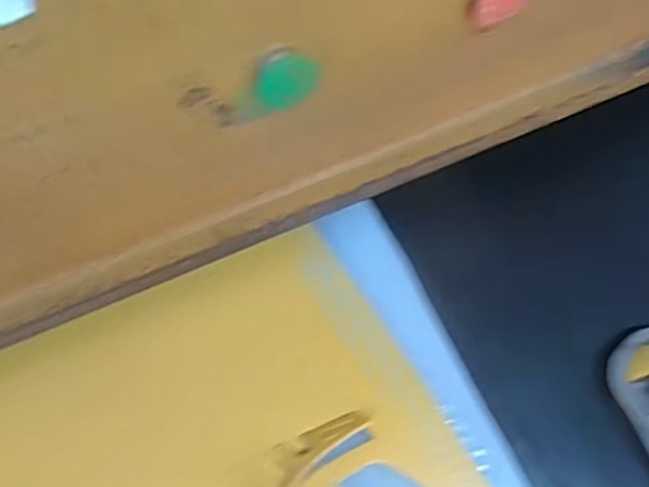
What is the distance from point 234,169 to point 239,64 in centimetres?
10.2

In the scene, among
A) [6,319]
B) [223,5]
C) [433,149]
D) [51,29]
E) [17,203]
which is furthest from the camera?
[433,149]

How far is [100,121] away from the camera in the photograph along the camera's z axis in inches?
13.98

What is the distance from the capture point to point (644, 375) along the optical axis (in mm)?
470

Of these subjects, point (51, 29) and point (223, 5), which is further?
point (223, 5)

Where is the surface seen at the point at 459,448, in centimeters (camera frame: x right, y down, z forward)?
(9.6, 14.6, 44.1)

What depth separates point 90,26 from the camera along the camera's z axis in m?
0.296

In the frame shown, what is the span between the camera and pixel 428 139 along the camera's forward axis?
493 millimetres

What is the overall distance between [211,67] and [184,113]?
0.125 feet

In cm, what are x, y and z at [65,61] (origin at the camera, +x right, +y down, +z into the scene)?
(-12.9, -9.1, 30.7)

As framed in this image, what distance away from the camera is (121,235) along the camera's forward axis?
447 mm

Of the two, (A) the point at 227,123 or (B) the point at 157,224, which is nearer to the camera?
(A) the point at 227,123

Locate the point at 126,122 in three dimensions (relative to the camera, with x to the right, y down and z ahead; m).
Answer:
(-0.117, -0.071, 0.365)

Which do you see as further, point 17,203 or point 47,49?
point 17,203

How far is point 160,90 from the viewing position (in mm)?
353

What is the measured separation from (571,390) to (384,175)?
0.235 meters

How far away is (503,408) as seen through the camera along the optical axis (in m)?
0.506

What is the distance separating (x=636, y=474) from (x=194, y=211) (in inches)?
15.16

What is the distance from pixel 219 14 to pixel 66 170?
0.137 metres

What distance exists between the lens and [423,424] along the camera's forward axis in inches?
17.53

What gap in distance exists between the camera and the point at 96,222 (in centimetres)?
42.6

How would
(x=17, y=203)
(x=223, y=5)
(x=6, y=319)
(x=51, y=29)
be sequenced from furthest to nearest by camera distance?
(x=6, y=319) > (x=17, y=203) > (x=223, y=5) > (x=51, y=29)

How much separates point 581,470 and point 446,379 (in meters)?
0.125
